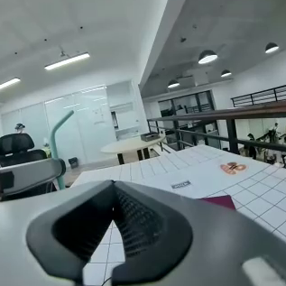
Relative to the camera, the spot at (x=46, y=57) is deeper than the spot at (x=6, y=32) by 1.52 m.
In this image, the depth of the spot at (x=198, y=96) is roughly 5.86 m.
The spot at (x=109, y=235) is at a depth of 0.38 m.
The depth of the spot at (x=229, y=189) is 0.49 m.
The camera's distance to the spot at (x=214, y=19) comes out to 2.69 m.
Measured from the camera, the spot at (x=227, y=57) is 5.13 m away.
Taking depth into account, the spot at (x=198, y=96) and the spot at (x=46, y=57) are 6.27 m apart.
